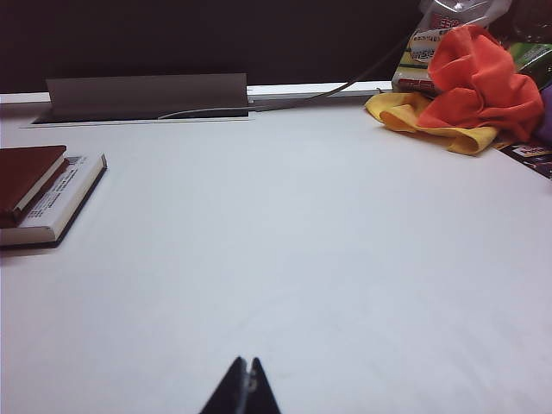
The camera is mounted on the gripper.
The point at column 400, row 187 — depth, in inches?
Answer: 18.2 inches
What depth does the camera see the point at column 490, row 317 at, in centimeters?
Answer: 28.9 centimeters
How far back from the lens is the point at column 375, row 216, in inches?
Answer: 16.0 inches
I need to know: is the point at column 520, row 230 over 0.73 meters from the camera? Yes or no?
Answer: no
